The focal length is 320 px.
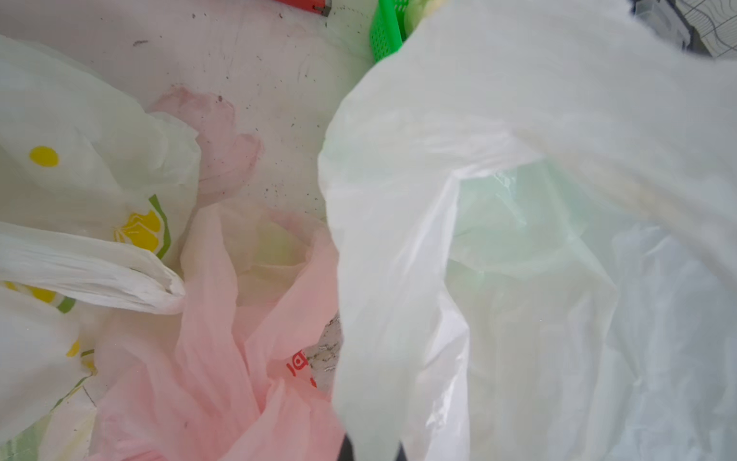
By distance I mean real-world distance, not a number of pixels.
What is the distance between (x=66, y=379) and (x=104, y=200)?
0.107 m

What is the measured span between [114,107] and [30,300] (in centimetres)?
11.4

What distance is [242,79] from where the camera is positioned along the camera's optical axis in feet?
1.182

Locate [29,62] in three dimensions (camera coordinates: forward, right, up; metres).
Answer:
(0.166, -0.171, 0.080)

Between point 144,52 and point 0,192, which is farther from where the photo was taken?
point 144,52

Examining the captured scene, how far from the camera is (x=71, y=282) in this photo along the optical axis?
0.532 feet

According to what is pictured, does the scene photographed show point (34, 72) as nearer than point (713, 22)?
Yes

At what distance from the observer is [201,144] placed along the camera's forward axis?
1.097 ft

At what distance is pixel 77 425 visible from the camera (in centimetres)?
26.6

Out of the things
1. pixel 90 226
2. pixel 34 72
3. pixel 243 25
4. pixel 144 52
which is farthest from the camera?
pixel 243 25

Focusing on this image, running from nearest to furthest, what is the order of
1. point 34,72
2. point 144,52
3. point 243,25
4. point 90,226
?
point 34,72 < point 90,226 < point 144,52 < point 243,25

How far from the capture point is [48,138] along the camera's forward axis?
0.584 ft

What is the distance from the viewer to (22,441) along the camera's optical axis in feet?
0.825

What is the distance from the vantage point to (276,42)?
382 millimetres

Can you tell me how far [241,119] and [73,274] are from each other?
0.234m

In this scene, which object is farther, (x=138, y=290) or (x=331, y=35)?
(x=331, y=35)

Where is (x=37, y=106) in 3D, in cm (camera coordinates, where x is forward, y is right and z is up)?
(17.0, -17.1, 6.0)

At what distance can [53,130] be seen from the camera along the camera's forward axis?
0.178m

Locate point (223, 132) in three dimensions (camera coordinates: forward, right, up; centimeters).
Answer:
(34.5, -15.3, 9.7)

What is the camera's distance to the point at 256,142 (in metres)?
0.358

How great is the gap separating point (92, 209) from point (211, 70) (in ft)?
0.663

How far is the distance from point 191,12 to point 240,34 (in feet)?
0.162

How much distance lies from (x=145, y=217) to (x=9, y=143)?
0.080 m
